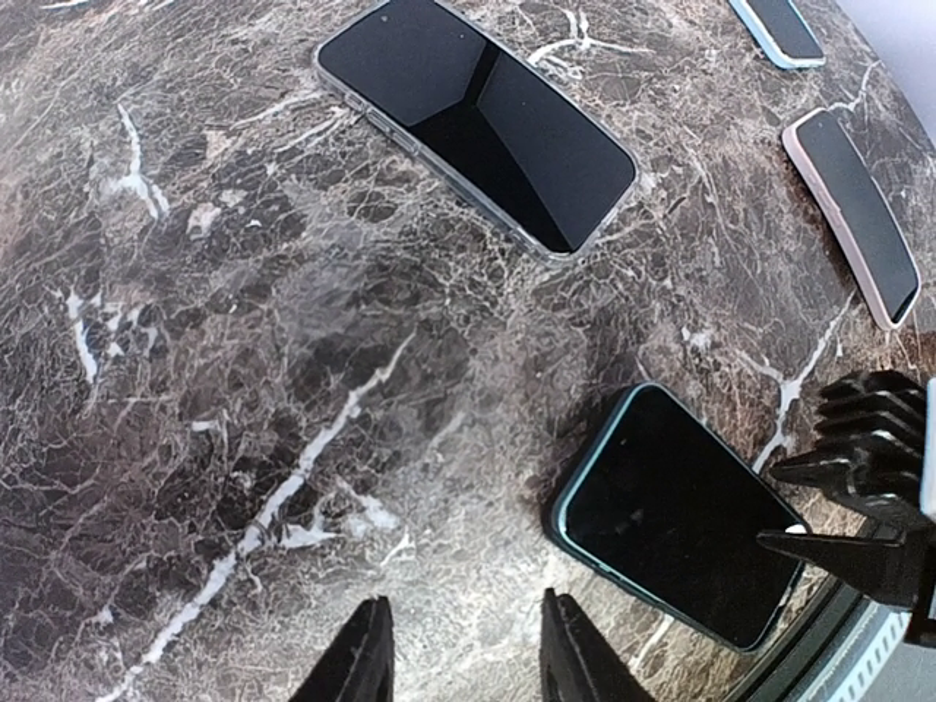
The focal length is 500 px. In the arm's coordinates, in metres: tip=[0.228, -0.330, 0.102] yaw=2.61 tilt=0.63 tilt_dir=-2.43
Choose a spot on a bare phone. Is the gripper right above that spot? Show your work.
Bare phone: at (827, 160)
Where the gripper would land: (413, 539)
Error right in the image ≈ 0.258 m
Error up in the image ≈ 0.197 m
Image right, in the arm's axes = (cos(yaw), sin(yaw)) = (cos(2.61), sin(2.61)) = (-0.862, 0.507)
Image up, in the arm's axes = (-sin(yaw), cos(yaw)) = (-0.507, -0.862)
Move = error right · image right + error up · image up = 0.258 · (-0.862, 0.507) + 0.197 · (-0.507, -0.862) = (-0.322, -0.039) m
New position = tip + move = (0.228, -0.330) + (-0.322, -0.039) = (-0.094, -0.369) m
Length of the move = √((-0.322)² + (-0.039)²) = 0.324 m
Lined up (within 0.02 m)? 0.324 ≥ 0.02, so no
